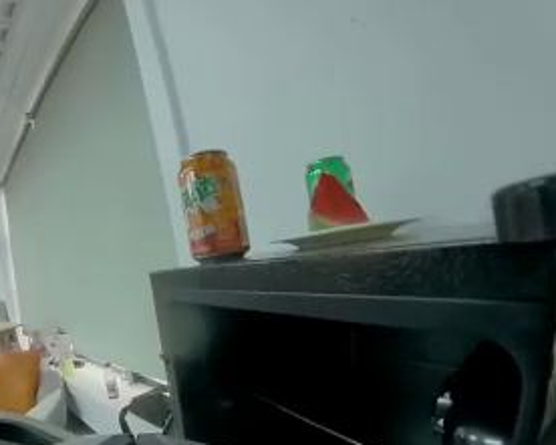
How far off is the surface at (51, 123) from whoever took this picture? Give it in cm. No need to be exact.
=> 169
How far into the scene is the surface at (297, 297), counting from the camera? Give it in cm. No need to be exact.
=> 18
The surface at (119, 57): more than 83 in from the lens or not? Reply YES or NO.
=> NO.
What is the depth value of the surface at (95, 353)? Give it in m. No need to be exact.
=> 1.61
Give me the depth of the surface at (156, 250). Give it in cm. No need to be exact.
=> 120
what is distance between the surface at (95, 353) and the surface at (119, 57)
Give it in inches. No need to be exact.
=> 70
